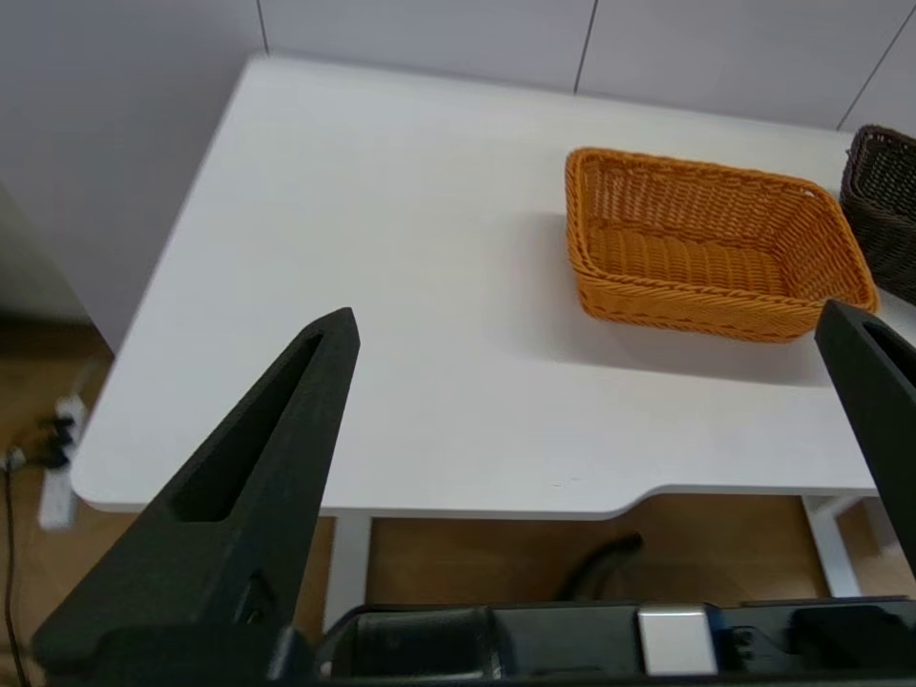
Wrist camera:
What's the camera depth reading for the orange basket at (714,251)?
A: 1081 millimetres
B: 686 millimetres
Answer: B
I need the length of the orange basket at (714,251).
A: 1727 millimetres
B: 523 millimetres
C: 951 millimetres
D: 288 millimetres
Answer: D
